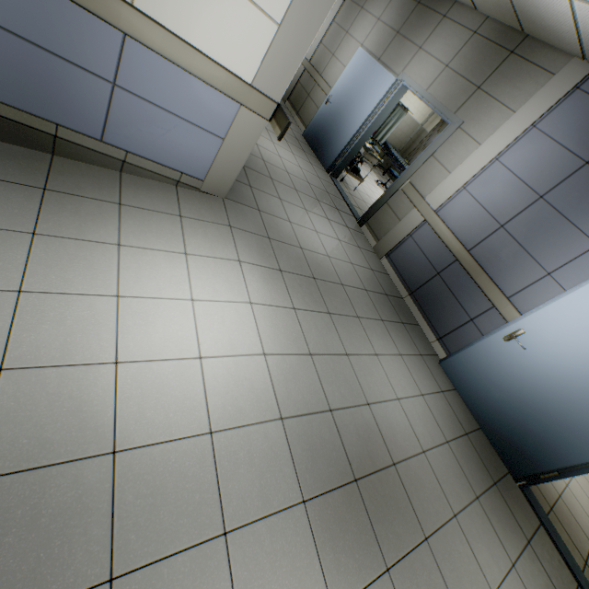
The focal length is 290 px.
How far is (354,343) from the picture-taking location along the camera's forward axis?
316 centimetres

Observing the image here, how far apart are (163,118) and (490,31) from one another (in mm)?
4886

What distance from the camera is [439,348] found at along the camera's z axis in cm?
421

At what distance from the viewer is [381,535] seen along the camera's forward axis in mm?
1980

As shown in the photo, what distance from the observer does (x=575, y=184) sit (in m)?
3.32

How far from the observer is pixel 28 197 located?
2168mm

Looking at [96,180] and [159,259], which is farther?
[96,180]

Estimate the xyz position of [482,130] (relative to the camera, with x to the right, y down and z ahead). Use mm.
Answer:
(2664, -2325, 4168)

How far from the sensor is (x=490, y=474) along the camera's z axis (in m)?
3.18

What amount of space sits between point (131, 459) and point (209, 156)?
105 inches

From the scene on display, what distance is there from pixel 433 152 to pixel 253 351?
4389 mm

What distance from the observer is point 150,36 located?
209 cm

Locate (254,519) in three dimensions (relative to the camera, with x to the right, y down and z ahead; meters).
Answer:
(-0.22, 1.25, 1.63)

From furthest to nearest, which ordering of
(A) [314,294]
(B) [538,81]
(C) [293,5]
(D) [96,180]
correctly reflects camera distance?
(B) [538,81], (A) [314,294], (D) [96,180], (C) [293,5]

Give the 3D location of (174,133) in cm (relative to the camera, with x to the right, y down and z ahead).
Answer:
(-110, -148, 271)

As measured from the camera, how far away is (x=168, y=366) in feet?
6.28

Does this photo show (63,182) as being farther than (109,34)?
Yes

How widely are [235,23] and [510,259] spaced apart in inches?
151

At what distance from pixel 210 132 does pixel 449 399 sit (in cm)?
401

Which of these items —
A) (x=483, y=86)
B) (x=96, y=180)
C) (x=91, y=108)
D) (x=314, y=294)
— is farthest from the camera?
(x=483, y=86)

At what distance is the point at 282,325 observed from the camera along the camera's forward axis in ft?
8.73

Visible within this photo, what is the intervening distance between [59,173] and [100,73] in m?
0.86

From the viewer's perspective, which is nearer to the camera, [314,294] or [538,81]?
[314,294]
